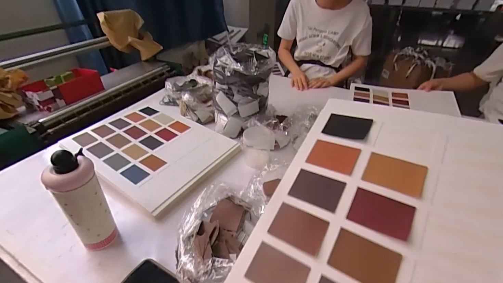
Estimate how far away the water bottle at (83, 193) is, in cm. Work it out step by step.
Endpoints: (54, 151), (113, 240)
Actual span ≈ 21.9 cm
Apparent span = √((113 − 54)² + (240 − 151)²) = 107 px
Focal length ≈ 250 px
Distance = focal length × actual span ÷ apparent span = 250 × 21.9 ÷ 107 = 51.2 cm
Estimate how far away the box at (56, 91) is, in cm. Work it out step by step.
Endpoints: (25, 101), (100, 77)
Actual span ≈ 35.3 cm
Apparent span = √((100 − 25)² + (101 − 77)²) = 79 px
Distance = focal length × actual span ÷ apparent span = 250 × 35.3 ÷ 79 = 111.7 cm
